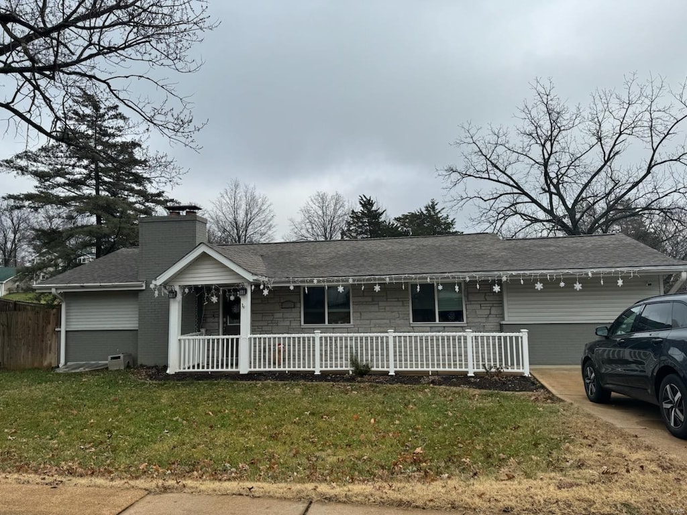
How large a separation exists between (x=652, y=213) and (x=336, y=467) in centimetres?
2792

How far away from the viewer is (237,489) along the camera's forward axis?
435 cm

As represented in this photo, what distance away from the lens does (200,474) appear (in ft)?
15.7

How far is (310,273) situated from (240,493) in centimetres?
815

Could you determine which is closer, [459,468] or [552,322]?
[459,468]

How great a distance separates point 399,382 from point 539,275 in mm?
4440

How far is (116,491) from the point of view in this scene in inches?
171

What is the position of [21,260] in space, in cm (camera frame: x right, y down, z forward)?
(-3622, 34, 5172)

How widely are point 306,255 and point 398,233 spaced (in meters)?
26.4

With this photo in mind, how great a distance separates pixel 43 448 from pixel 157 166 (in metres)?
4.99

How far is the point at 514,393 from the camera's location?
866 centimetres

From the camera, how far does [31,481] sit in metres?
4.69

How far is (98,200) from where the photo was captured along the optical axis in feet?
77.0

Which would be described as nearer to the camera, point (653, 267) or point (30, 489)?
point (30, 489)

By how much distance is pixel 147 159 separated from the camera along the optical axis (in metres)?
8.50

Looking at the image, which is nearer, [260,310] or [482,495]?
[482,495]

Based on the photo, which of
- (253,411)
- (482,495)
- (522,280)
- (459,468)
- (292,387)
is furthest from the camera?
(522,280)

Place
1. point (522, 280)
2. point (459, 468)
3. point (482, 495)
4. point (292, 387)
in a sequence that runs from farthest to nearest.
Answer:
point (522, 280) → point (292, 387) → point (459, 468) → point (482, 495)

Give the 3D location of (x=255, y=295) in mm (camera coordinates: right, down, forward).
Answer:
(-2474, 1071, 13008)

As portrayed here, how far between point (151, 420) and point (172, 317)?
4762 millimetres

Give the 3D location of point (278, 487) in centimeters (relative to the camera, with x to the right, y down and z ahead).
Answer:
(-62, 218, 438)

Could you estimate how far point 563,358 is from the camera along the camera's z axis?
11.8 meters

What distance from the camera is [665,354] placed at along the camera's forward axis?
5.56m
